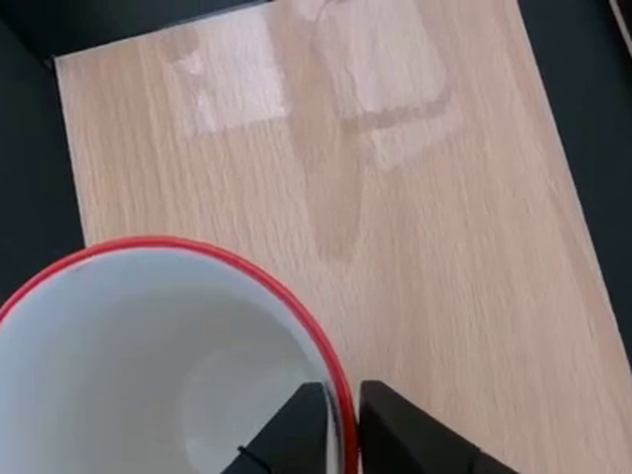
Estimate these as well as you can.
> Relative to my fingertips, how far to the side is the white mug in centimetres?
left: 4cm
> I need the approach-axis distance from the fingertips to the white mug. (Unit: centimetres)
3cm
